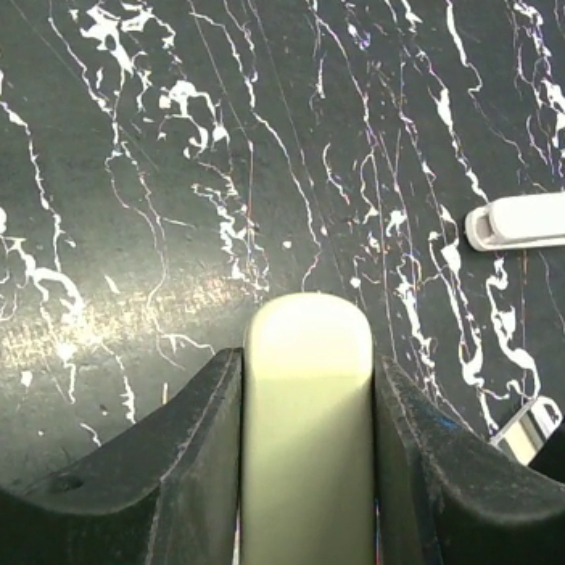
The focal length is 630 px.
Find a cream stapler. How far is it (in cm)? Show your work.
Location: (308, 530)
Endpoints: (242, 485), (374, 482)
Apparent size = sqrt((374 - 242)^2 + (485 - 482)^2) = 132 px
Real size: about 2.7 cm
Depth = focal length * real size / apparent size = 630 * 2.7 / 132 = 12.9 cm
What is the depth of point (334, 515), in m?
0.125
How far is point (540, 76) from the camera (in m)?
0.505
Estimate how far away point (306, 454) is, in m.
0.126
